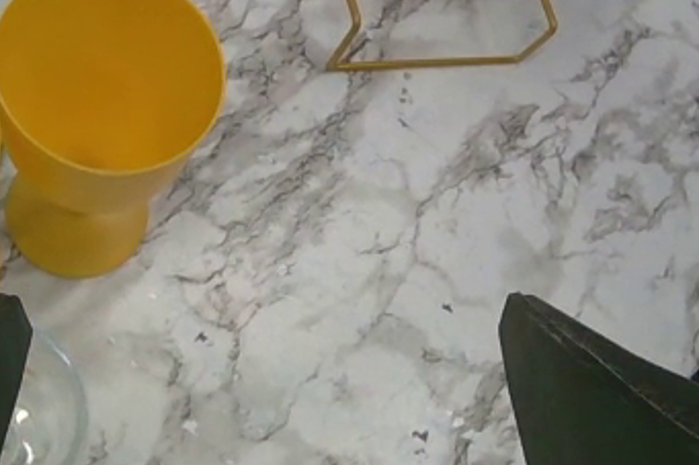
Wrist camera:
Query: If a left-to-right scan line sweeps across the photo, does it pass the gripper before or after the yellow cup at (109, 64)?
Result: after
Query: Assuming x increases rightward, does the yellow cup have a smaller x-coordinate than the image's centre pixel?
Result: yes
